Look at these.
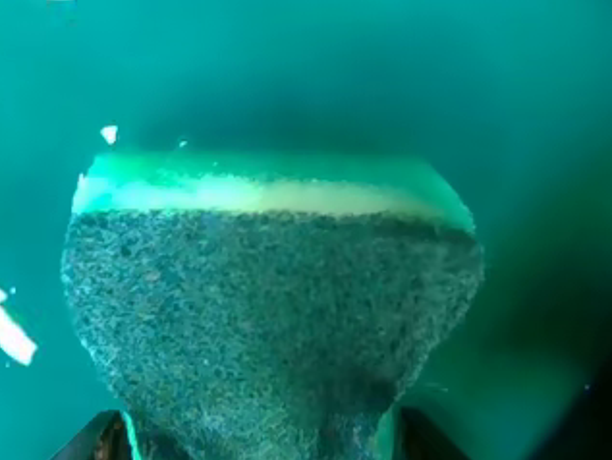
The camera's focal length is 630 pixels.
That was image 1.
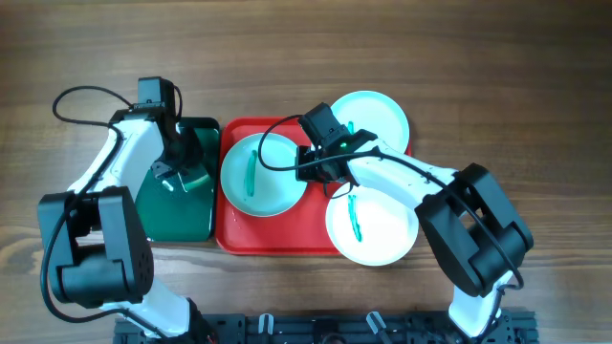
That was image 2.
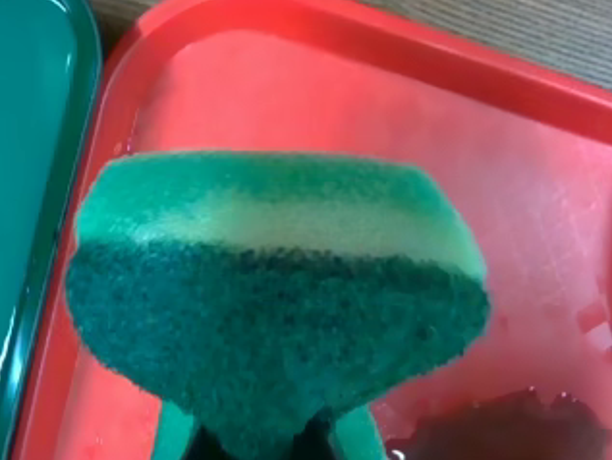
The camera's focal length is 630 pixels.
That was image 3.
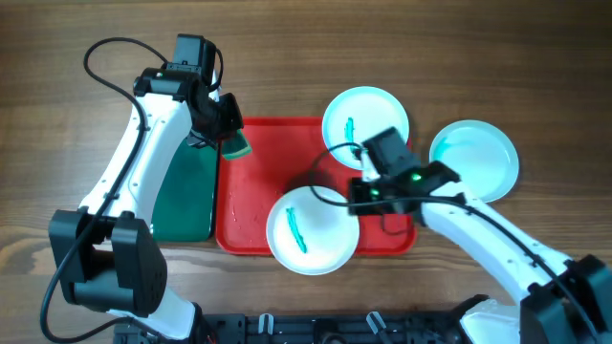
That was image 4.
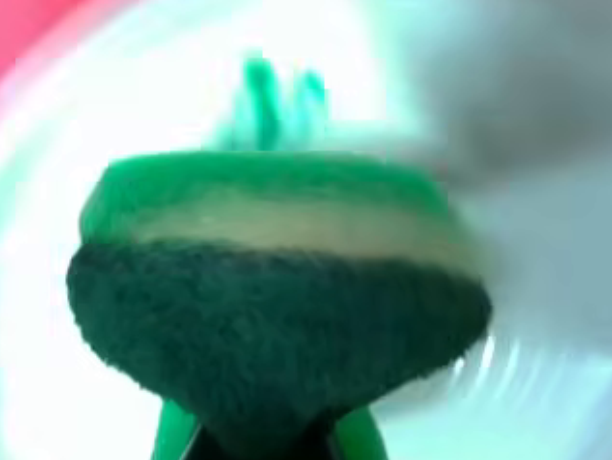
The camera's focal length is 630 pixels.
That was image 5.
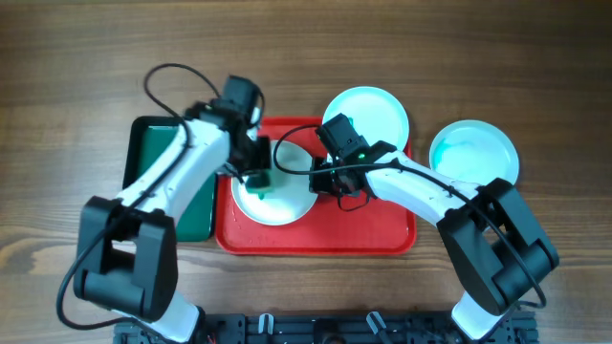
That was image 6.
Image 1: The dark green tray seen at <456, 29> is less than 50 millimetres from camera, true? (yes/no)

No

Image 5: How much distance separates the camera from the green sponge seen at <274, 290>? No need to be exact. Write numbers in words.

Eighty-one millimetres

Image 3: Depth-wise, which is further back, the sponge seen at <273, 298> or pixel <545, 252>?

Pixel <545, 252>

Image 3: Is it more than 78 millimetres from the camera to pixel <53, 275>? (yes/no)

Yes

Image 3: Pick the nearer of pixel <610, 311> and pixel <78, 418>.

Pixel <78, 418>

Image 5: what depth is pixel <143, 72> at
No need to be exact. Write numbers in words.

One hundred twelve millimetres

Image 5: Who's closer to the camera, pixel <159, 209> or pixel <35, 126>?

Pixel <159, 209>

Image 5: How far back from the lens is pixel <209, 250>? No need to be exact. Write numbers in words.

Seventy-nine millimetres

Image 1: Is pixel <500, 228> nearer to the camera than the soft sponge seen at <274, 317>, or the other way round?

The soft sponge seen at <274, 317>

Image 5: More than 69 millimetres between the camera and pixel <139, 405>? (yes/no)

Yes

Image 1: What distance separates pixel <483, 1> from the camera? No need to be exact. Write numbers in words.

One hundred millimetres

